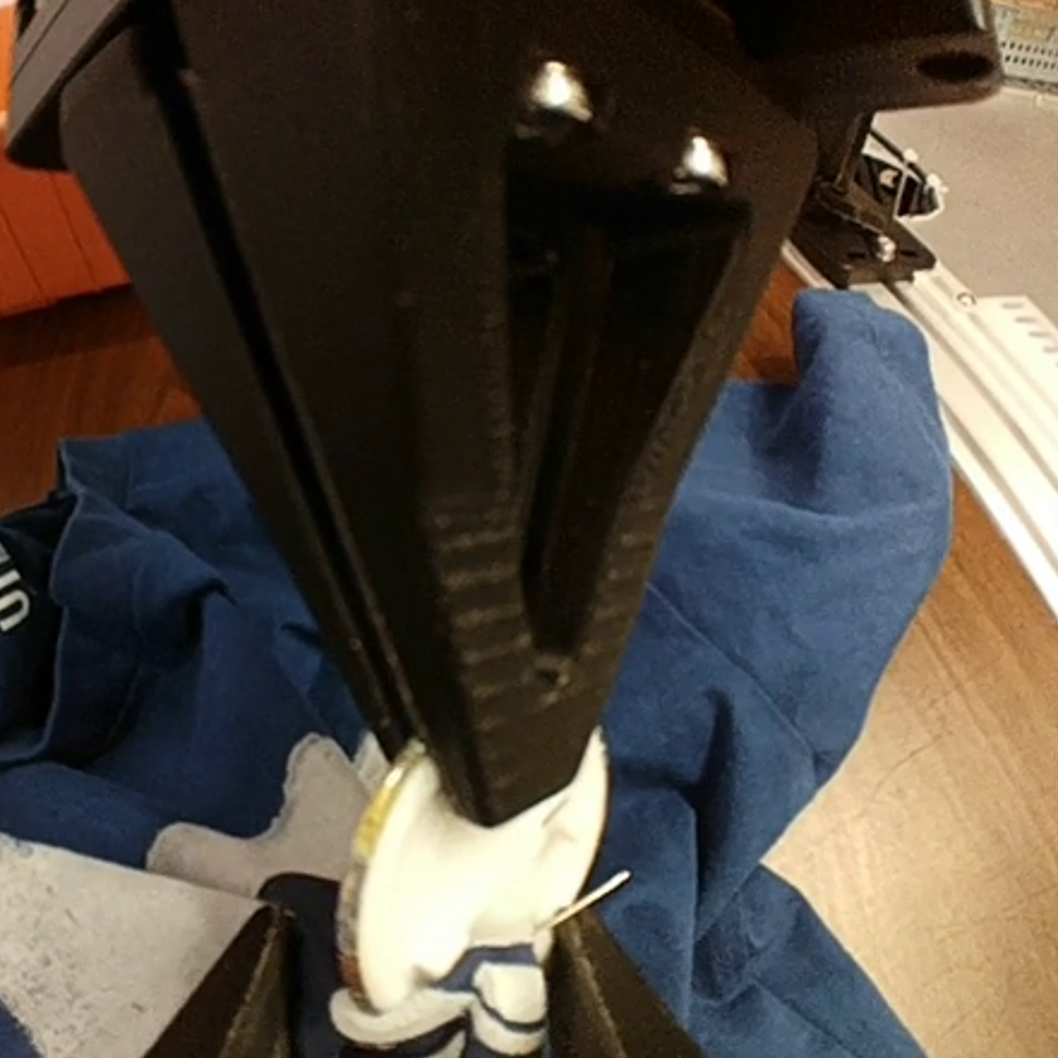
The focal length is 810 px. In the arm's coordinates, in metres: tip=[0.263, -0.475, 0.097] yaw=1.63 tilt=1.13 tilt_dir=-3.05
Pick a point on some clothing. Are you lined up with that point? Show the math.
Clothing: pixel (104, 776)
Where the gripper would land if it went straight down: (425, 943)
Error right in the image ≈ -0.078 m
Error up in the image ≈ 0.046 m
Image right, in the arm's axes = (cos(yaw), sin(yaw)) = (cos(1.63), sin(1.63)) = (-0.059, 0.998)
Image up, in the arm's axes = (-sin(yaw), cos(yaw)) = (-0.998, -0.059)
Move = error right * image right + error up * image up = -0.078 * (-0.059, 0.998) + 0.046 * (-0.998, -0.059) = (-0.041, -0.081) m
Goal = tip + move = (0.263, -0.475) + (-0.041, -0.081) = (0.222, -0.556) m
Distance to move = sqrt((-0.041)^2 + (-0.081)^2) = 0.091 m
Lined up (within 0.02 m)? 0.091 >= 0.02, so no
